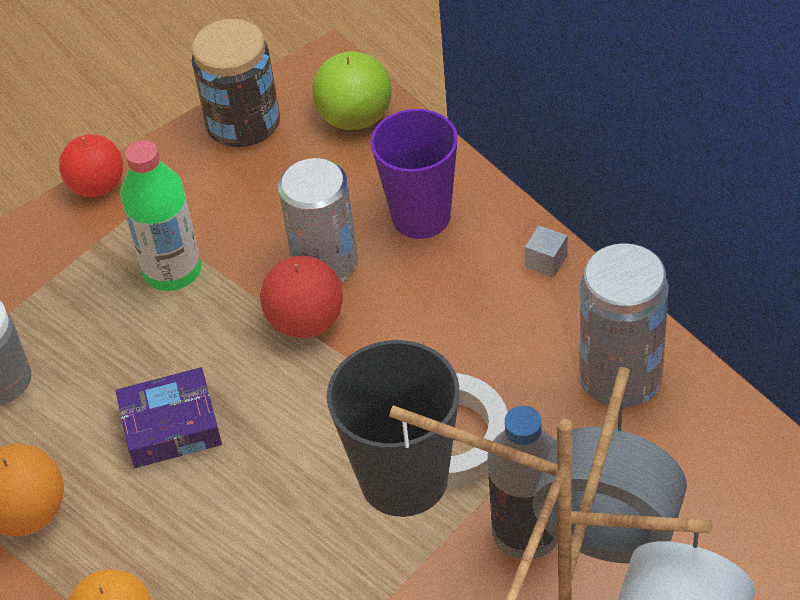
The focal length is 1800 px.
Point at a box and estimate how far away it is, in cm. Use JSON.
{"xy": [168, 417], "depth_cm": 164.8}
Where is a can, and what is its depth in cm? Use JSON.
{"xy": [319, 214], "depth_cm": 168.8}
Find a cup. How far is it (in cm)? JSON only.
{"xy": [367, 412], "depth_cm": 124.0}
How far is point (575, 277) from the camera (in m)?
1.758
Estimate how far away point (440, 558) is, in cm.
156.7
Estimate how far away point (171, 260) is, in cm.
175.1
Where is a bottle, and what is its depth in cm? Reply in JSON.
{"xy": [518, 484], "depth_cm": 147.2}
